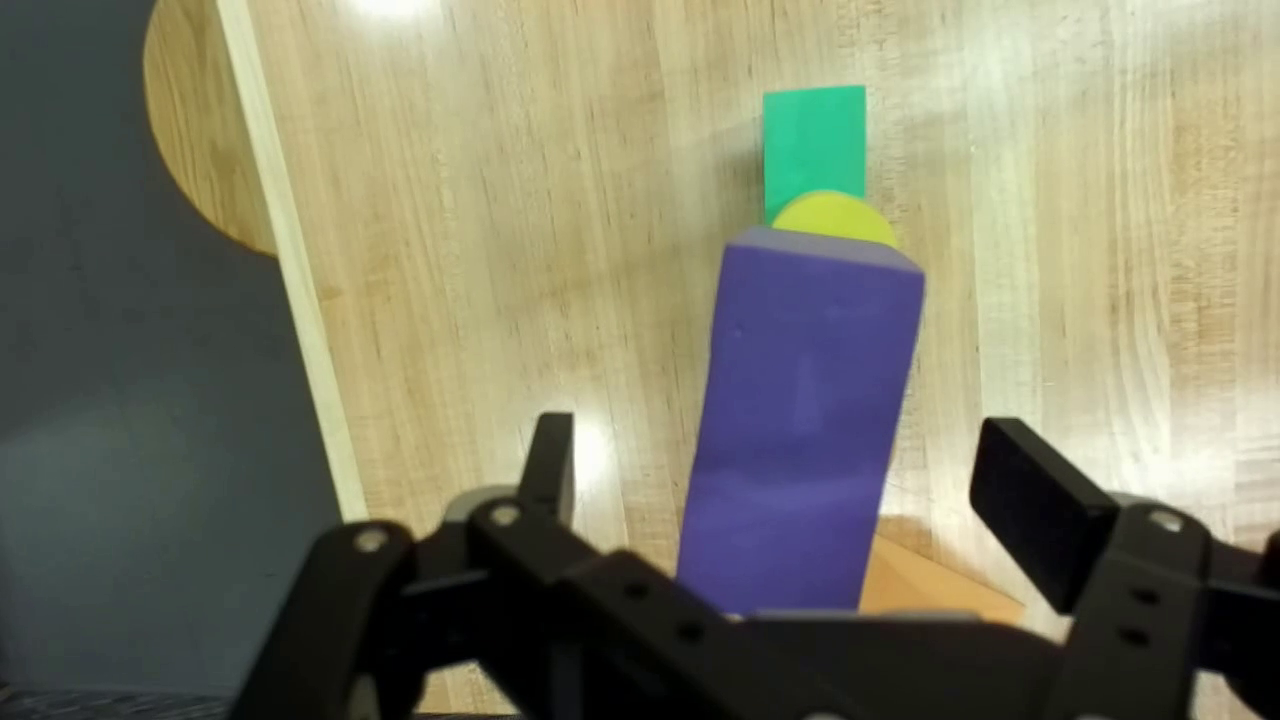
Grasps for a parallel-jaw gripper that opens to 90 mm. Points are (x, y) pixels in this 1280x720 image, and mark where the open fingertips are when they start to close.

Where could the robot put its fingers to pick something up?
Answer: [[666, 374], [932, 423]]

